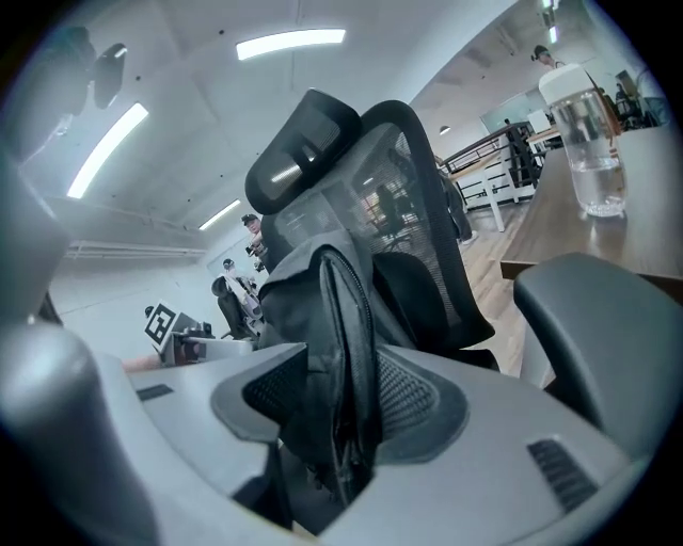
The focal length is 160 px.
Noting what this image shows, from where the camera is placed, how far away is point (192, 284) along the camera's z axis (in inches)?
137.98

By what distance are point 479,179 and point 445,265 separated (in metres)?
3.006

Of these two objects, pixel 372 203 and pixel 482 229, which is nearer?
pixel 372 203

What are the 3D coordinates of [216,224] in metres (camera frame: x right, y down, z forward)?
(-3.808, -1.407, 4.098)

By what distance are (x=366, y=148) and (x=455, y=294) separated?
31.9 cm

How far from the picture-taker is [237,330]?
1333 millimetres

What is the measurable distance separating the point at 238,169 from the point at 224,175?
0.401 metres

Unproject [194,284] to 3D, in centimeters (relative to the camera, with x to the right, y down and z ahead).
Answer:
(-408.3, 38.0, 358.5)

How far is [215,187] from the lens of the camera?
332.7cm

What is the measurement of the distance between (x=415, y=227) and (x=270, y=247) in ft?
1.414

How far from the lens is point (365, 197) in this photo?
0.998ft

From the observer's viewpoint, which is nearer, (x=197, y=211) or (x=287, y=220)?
(x=287, y=220)

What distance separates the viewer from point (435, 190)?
0.228m

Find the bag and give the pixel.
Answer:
[321,309]

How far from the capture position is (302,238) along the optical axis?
42.2 centimetres

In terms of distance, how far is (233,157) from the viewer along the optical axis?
2924 millimetres

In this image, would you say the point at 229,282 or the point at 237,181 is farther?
the point at 237,181

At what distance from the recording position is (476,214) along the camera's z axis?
76.31 inches
